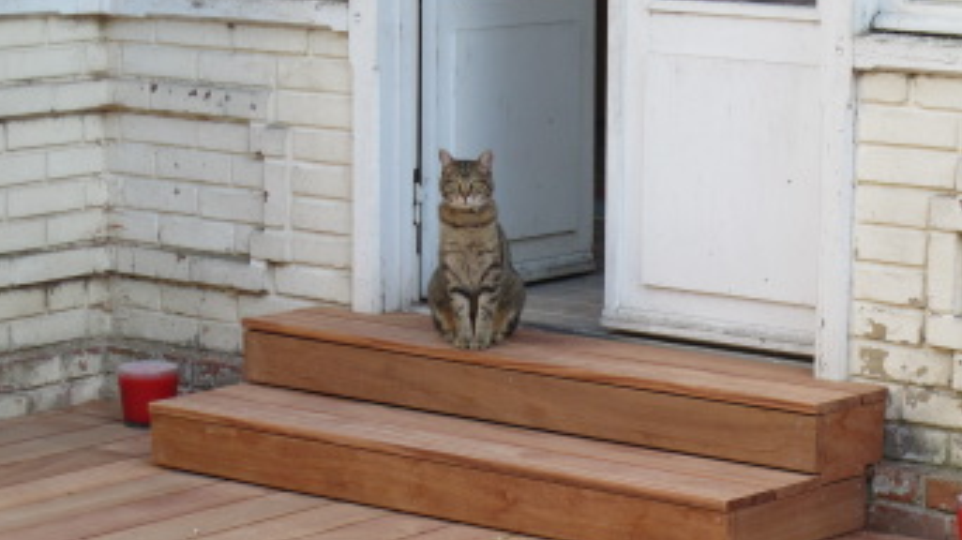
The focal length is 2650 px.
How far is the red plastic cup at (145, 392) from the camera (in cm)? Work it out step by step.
Opposite edges: (145, 360), (145, 426)
Real span ~ 19.7 cm
Span in pixels = 426 - 360 = 66 px
Depth = focal length * real span / span in pixels = 2650 * 19.7 / 66 = 791.0 cm
